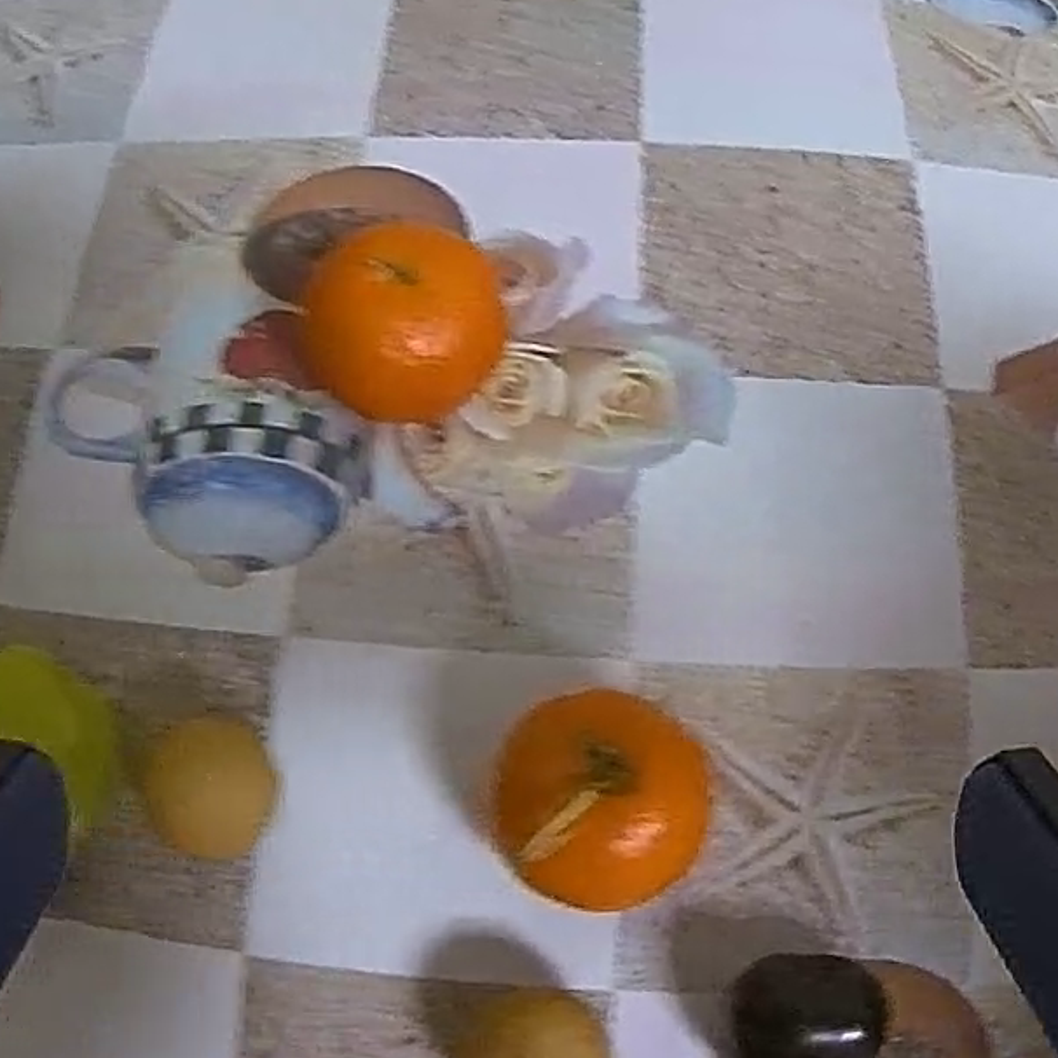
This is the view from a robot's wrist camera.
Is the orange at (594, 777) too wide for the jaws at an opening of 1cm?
yep

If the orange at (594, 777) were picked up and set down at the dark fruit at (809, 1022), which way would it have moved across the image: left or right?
right

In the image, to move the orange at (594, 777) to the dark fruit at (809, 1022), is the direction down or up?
down

